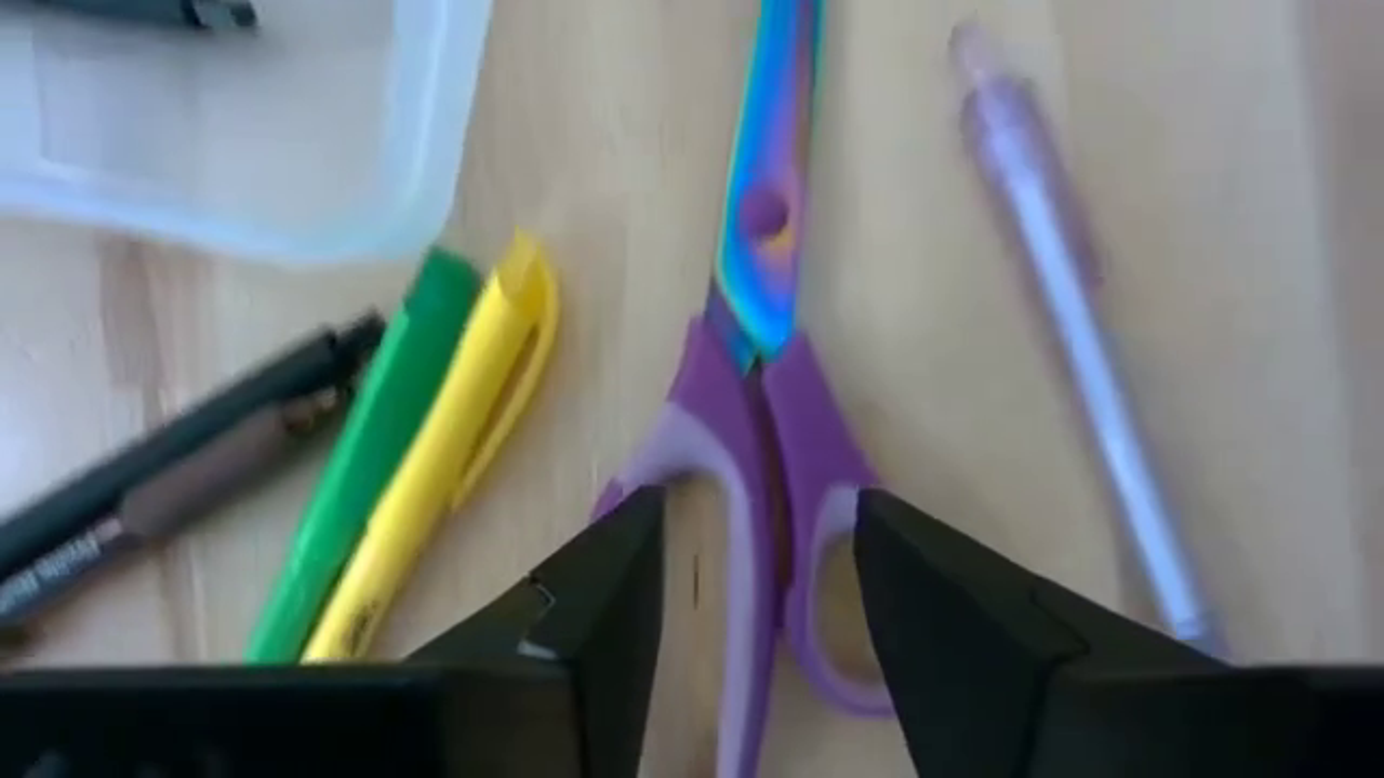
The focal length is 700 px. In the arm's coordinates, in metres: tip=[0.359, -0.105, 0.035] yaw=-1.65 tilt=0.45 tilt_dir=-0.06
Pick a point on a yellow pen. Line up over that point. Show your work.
Yellow pen: pixel (444, 441)
Going straight down, the gripper lands at: (753, 511)
Gap right in the image ≈ -0.057 m
Gap up in the image ≈ 0.014 m
Image right, in the arm's axes = (cos(yaw), sin(yaw)) = (cos(-1.65), sin(-1.65)) = (-0.079, -0.997)
Image up, in the arm's axes = (-sin(yaw), cos(yaw)) = (0.997, -0.079)
Move = gap right · image right + gap up · image up = -0.057 · (-0.079, -0.997) + 0.014 · (0.997, -0.079) = (0.018, 0.056) m
New position = tip + move = (0.359, -0.105) + (0.018, 0.056) = (0.377, -0.049) m
Length of the move = √(0.018² + 0.056²) = 0.059 m
Lined up before the move (within 0.02 m)? 0.059 ≥ 0.02, so no
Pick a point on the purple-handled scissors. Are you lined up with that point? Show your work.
Purple-handled scissors: pixel (757, 411)
Going straight down, the gripper lands at: (753, 511)
Gap right in the image ≈ 0.000 m
Gap up in the image ≈ 0.019 m
Image right, in the arm's axes = (cos(yaw), sin(yaw)) = (cos(-1.65), sin(-1.65)) = (-0.079, -0.997)
Image up, in the arm's axes = (-sin(yaw), cos(yaw)) = (0.997, -0.079)
Move = gap right · image right + gap up · image up = 0.000 · (-0.079, -0.997) + 0.019 · (0.997, -0.079) = (0.019, -0.002) m
New position = tip + move = (0.359, -0.105) + (0.019, -0.002) = (0.378, -0.107) m
Length of the move = √(0.019² + (-0.002)²) = 0.019 m
Lined up (within 0.02 m)? 0.019 < 0.02, so yes
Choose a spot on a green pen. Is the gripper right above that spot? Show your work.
Green pen: pixel (368, 467)
Going straight down, the gripper lands at: (753, 511)
Gap right in the image ≈ -0.072 m
Gap up in the image ≈ 0.008 m
Image right, in the arm's axes = (cos(yaw), sin(yaw)) = (cos(-1.65), sin(-1.65)) = (-0.079, -0.997)
Image up, in the arm's axes = (-sin(yaw), cos(yaw)) = (0.997, -0.079)
Move = gap right · image right + gap up · image up = -0.072 · (-0.079, -0.997) + 0.008 · (0.997, -0.079) = (0.014, 0.071) m
New position = tip + move = (0.359, -0.105) + (0.014, 0.071) = (0.373, -0.034) m
Length of the move = √(0.014² + 0.071²) = 0.072 m
Lined up (within 0.02 m)? 0.072 ≥ 0.02, so no
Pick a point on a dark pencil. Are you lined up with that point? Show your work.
Dark pencil: pixel (174, 487)
Going straight down, the gripper lands at: (753, 511)
Gap right in the image ≈ -0.109 m
Gap up in the image ≈ 0.004 m
Image right, in the arm's axes = (cos(yaw), sin(yaw)) = (cos(-1.65), sin(-1.65)) = (-0.079, -0.997)
Image up, in the arm's axes = (-sin(yaw), cos(yaw)) = (0.997, -0.079)
Move = gap right · image right + gap up · image up = -0.109 · (-0.079, -0.997) + 0.004 · (0.997, -0.079) = (0.013, 0.108) m
New position = tip + move = (0.359, -0.105) + (0.013, 0.108) = (0.372, 0.003) m
Length of the move = √(0.013² + 0.108²) = 0.109 m
Lined up (within 0.02 m)? 0.109 ≥ 0.02, so no
